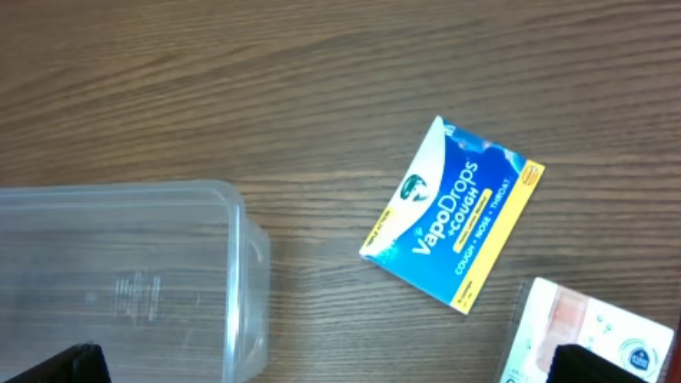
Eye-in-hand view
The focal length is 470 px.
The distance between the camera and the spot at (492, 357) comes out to 315 mm.
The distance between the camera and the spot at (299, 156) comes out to 371 mm.
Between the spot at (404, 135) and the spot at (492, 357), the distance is 172 mm.
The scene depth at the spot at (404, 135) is 363 mm.
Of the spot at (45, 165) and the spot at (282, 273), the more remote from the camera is the spot at (45, 165).
